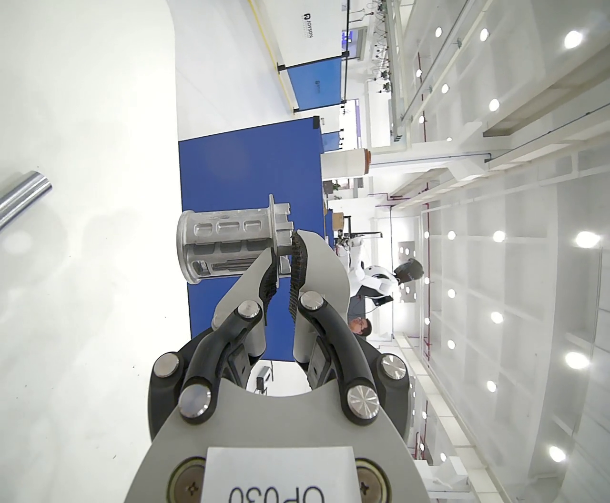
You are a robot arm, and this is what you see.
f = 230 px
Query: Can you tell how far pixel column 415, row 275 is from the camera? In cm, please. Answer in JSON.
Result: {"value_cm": 175.3}
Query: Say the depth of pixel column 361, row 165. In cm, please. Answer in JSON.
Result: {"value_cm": 62.3}
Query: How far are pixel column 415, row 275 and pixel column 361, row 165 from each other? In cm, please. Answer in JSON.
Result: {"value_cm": 144.5}
